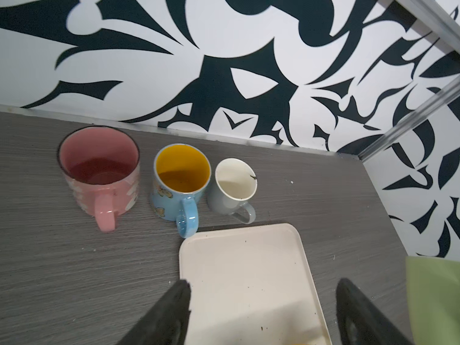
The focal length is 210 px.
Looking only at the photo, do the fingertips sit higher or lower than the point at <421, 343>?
higher

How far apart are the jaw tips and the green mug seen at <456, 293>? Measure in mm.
~213 mm

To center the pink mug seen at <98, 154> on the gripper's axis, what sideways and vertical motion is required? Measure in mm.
left by 239 mm, then down by 22 mm

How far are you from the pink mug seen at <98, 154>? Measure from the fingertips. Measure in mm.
~328 mm

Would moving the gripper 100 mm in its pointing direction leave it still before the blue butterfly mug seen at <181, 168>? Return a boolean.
true

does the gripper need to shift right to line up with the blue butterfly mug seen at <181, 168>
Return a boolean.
false

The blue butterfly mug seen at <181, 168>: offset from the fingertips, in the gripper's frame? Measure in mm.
left by 136 mm, then down by 63 mm, then forward by 264 mm

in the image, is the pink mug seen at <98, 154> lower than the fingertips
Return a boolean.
false

